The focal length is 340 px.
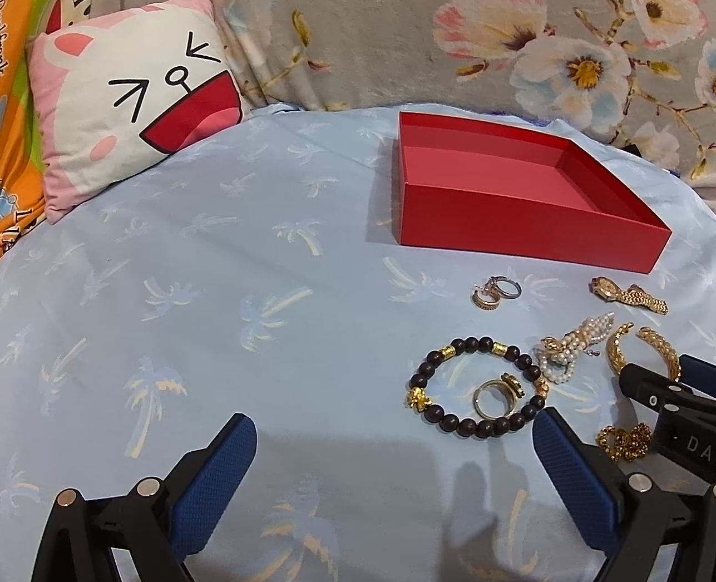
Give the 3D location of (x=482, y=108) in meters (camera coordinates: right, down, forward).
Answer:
(0.210, -0.327, 0.516)

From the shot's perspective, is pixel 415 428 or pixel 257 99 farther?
pixel 257 99

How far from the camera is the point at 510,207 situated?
0.704 feet

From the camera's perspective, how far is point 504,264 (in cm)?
23.3

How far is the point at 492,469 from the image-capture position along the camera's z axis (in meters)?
0.123

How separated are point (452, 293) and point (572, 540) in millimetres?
157

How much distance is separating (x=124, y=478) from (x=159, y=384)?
0.181ft

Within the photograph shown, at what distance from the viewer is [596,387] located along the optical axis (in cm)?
15.0

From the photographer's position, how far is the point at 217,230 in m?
0.266

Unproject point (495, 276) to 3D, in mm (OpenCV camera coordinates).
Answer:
(93, -10, 218)

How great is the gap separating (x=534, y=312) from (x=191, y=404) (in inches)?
8.06

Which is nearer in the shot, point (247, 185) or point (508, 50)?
point (247, 185)

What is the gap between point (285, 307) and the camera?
19.7 centimetres

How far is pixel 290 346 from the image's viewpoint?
0.176 m

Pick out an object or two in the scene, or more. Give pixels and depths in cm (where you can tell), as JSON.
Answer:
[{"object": "blue palm-print cloth", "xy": [225, 297], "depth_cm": 20.4}, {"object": "bead bracelet", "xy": [475, 386]}, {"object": "floral blanket", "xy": [558, 35]}, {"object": "pink cartoon cushion", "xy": [130, 113], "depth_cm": 34.5}]

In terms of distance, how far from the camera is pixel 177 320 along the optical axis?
0.619 ft

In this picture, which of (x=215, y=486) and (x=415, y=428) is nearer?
(x=215, y=486)

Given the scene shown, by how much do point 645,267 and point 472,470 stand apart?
25.7 centimetres
